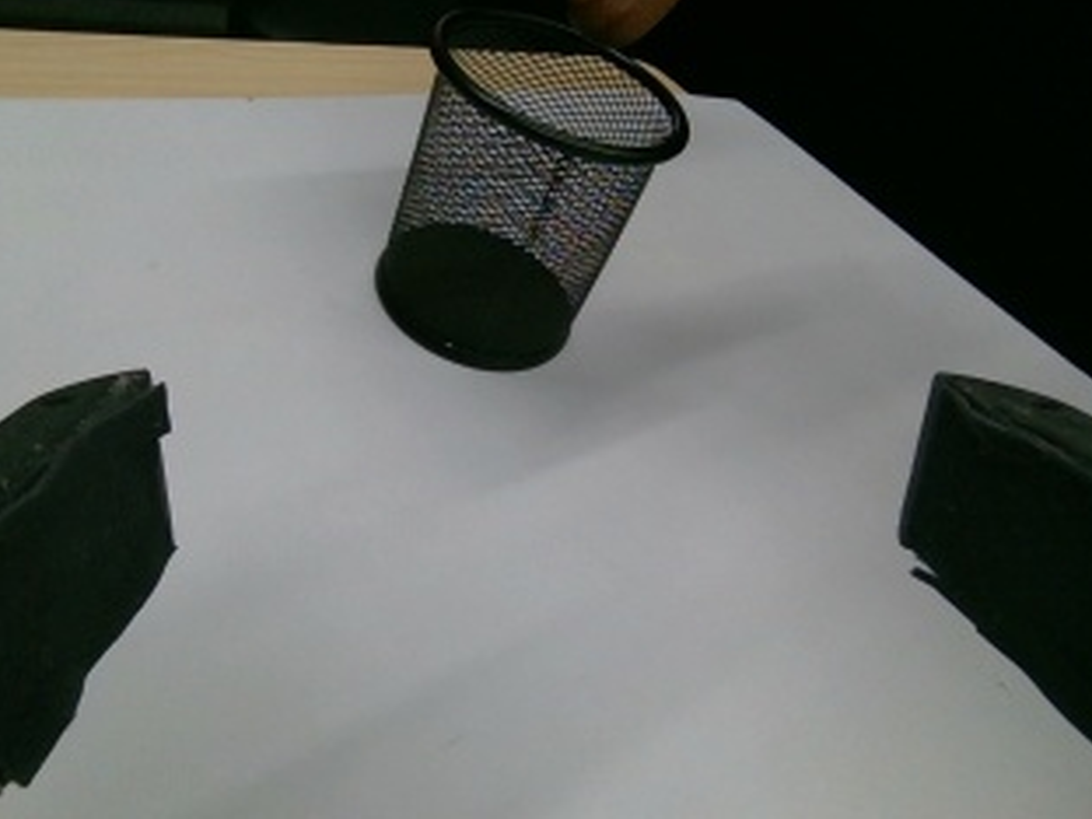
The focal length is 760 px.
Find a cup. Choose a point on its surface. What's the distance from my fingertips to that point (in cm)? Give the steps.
Where the fingertips would meet: at (555, 442), depth ≈ 11.2 cm
Cup: at (456, 267), depth ≈ 26.0 cm
Forward = object depth - fingertip depth = 26.0 - 11.2 = 14.8 cm
Right of the fingertips ≈ -2.0 cm
Down from the fingertips ≈ -5.1 cm
Straight-line distance = sqrt(forward^2 + right^2 + down^2) = sqrt(14.8^2 + (-2.0)^2 + (-5.1)^2) = 15.8 cm
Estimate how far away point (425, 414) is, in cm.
26.1
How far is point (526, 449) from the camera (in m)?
0.265
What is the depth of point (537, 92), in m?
0.284
